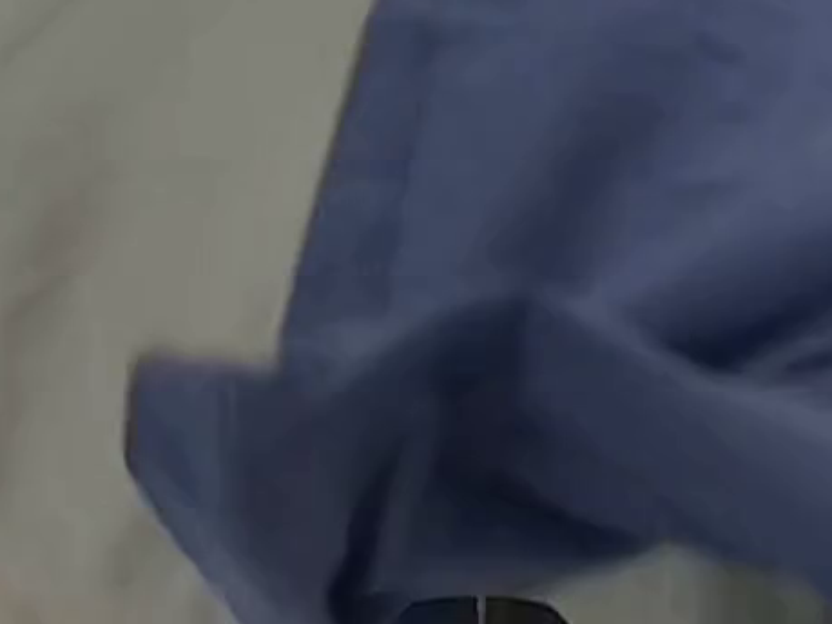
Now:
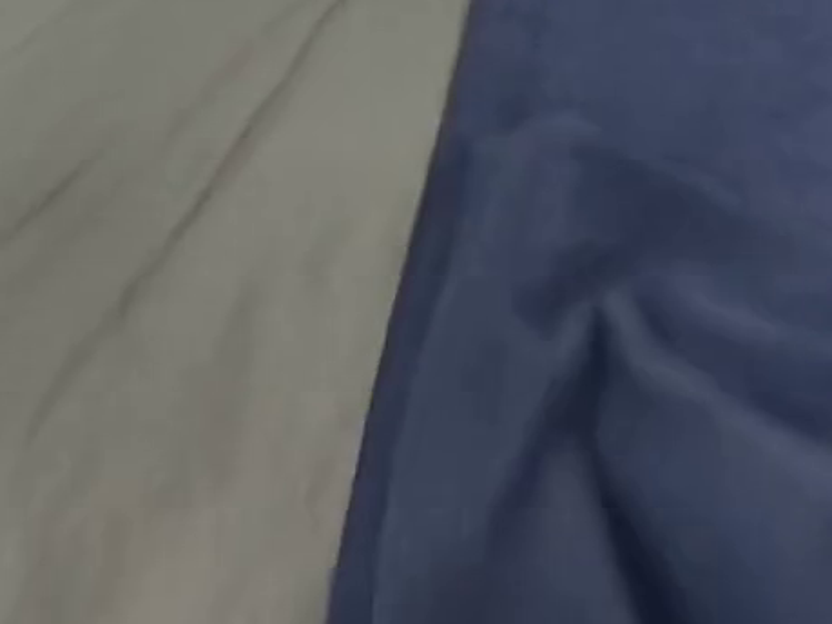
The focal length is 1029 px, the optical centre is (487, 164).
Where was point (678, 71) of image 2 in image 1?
out of view
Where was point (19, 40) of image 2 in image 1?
out of view
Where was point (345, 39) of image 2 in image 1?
out of view
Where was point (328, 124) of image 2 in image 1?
out of view
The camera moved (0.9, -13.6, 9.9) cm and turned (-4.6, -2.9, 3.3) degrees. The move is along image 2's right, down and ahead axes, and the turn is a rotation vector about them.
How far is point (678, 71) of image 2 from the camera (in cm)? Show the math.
In image 1: out of view, so can't triangulate
Depth by eye ≈ 26.2 cm
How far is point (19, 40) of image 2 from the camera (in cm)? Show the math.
In image 1: out of view, so can't triangulate
Depth by eye ≈ 24.0 cm
